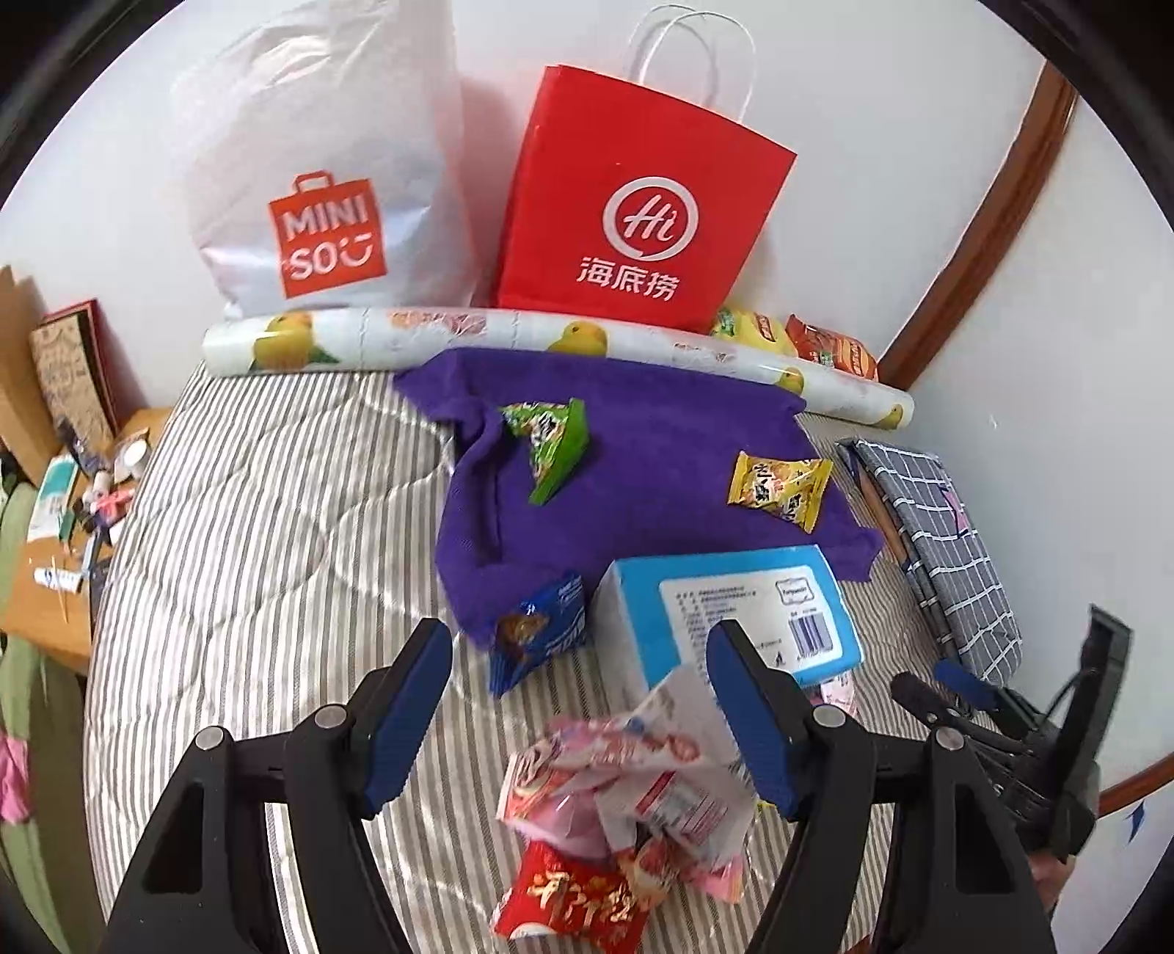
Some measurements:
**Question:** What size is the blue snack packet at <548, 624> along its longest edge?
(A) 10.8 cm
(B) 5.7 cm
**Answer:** B

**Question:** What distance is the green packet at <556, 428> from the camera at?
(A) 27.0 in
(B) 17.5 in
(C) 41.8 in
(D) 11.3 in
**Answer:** D

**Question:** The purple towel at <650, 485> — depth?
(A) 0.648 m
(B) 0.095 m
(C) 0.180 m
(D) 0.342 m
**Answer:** D

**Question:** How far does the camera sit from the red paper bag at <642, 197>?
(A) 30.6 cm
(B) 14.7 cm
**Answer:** A

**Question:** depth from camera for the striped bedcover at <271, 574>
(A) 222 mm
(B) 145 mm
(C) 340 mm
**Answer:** A

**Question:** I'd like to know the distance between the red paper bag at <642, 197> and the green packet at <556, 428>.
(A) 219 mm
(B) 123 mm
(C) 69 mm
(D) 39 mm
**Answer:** A

